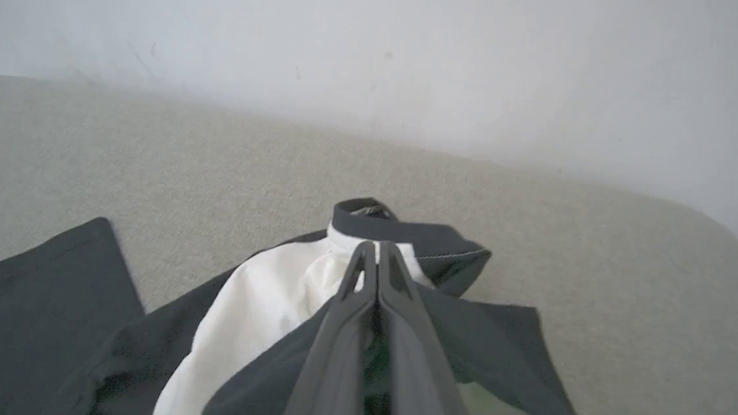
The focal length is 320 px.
- What is the depth value of the surface at x=411, y=44? In millimeters, please.
- 375 mm
- What is the depth value of the surface at x=385, y=46? In millimeters, please.
- 383 mm
- What is the depth value of the surface at x=590, y=64? In millimeters, please.
- 340 mm
